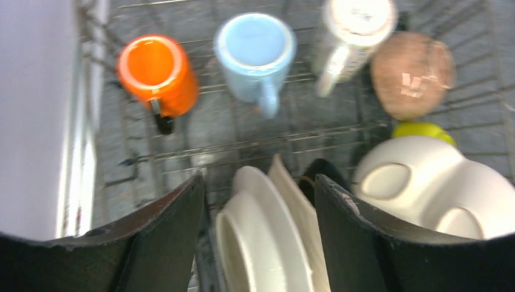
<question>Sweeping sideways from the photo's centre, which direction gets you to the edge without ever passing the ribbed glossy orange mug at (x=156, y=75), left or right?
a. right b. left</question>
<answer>a.</answer>
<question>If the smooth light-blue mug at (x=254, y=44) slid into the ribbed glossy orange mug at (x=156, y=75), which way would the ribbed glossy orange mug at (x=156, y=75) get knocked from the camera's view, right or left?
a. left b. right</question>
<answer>a.</answer>
